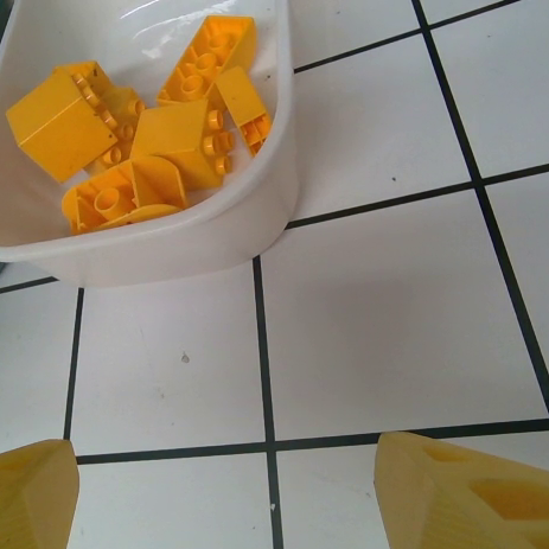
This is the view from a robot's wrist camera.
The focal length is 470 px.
From the end effector fingertips to the white tub seen at [131, 255] it is 12 centimeters.
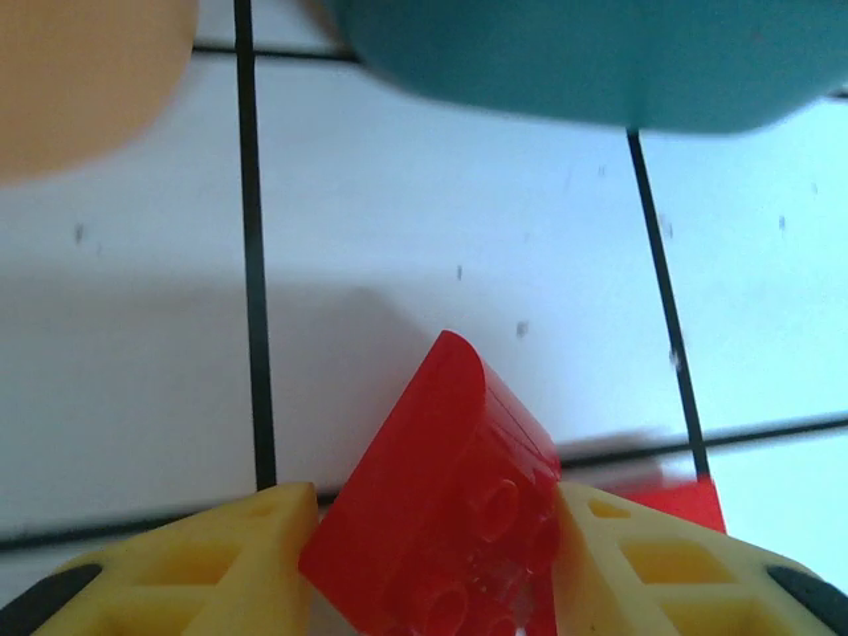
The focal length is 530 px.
From the end effector fingertips to the orange tub seen at [80, 81] it is 11 centimeters.
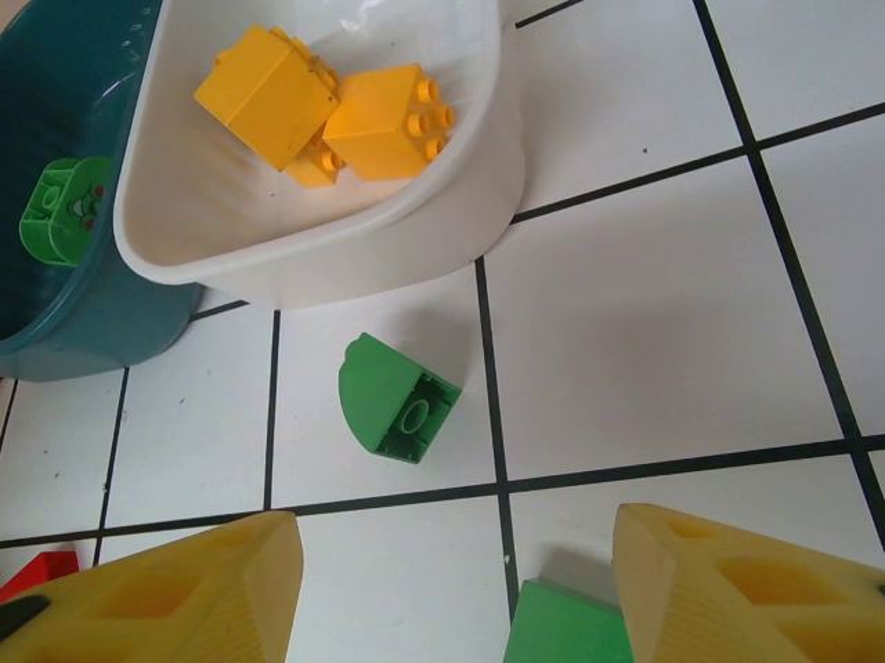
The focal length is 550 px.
From the end effector fingertips to the rounded green brick seen at [397, 401] it is 8 centimeters.
